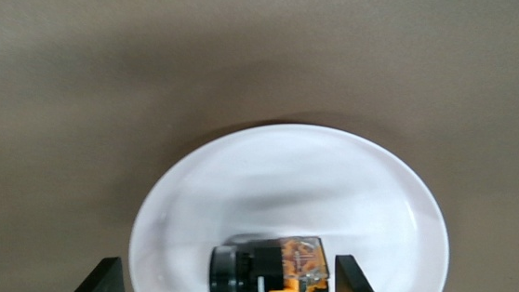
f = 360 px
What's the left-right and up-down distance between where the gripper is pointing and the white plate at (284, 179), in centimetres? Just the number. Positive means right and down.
[3.0, -2.7]

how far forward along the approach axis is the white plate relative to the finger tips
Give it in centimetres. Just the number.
4.7

